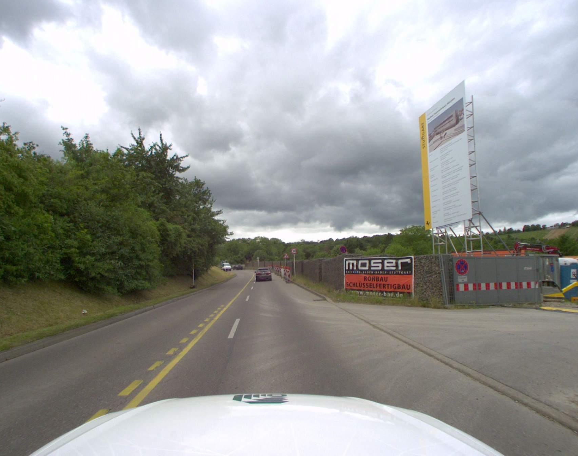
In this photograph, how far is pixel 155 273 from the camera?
53.5ft

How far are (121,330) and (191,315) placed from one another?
118 inches

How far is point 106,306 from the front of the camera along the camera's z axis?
39.4ft

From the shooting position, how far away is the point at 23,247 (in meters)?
8.96

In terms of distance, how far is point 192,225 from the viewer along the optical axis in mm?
27163

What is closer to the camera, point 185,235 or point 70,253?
point 70,253

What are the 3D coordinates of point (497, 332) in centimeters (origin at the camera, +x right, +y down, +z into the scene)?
(452, 230, 752)

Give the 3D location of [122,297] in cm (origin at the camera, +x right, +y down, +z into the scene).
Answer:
(-760, 311, 1401)

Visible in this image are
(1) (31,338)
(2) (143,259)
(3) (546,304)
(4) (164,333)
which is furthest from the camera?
(2) (143,259)

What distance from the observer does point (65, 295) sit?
35.3 ft

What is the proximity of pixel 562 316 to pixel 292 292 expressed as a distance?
12807 mm

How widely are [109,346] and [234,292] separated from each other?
15748mm

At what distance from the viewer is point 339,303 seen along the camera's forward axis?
44.1 feet

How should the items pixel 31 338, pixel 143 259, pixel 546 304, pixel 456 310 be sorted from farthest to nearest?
pixel 143 259 → pixel 546 304 → pixel 456 310 → pixel 31 338

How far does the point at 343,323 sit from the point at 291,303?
523cm

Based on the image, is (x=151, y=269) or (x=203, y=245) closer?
(x=151, y=269)

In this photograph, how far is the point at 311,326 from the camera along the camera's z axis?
8.54 metres

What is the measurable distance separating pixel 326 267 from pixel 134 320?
42.4 feet

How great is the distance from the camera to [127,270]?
1456 centimetres

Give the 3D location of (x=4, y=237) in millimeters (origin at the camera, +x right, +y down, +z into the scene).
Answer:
(-7794, 221, 8293)

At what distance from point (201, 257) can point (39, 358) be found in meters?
22.8

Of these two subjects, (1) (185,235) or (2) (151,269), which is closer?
(2) (151,269)

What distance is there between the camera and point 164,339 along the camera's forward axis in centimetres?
696
